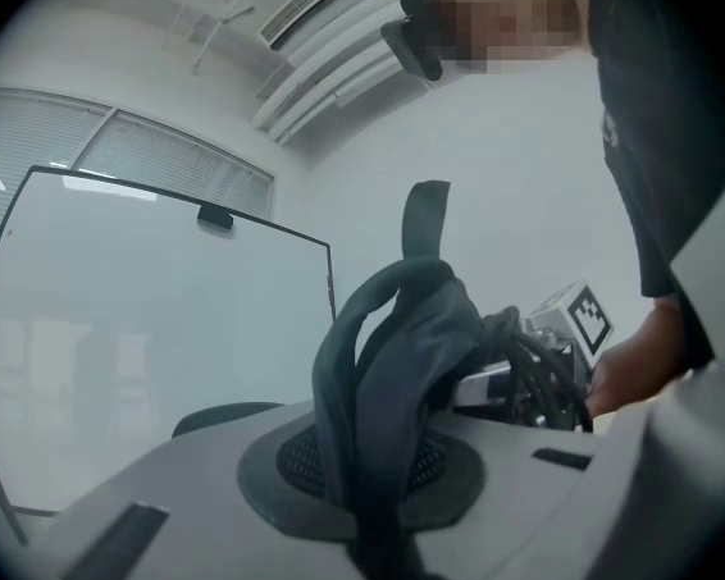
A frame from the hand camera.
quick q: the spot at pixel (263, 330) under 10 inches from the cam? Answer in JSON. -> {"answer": false}
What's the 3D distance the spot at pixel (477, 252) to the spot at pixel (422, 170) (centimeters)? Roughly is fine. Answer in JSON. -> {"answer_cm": 53}
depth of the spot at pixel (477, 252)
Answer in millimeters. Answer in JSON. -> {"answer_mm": 718}
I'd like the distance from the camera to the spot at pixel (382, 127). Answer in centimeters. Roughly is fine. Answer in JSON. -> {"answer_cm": 111}
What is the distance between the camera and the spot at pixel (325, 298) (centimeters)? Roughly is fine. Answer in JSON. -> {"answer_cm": 83}
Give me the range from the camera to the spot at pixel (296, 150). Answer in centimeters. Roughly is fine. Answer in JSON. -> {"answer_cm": 140}
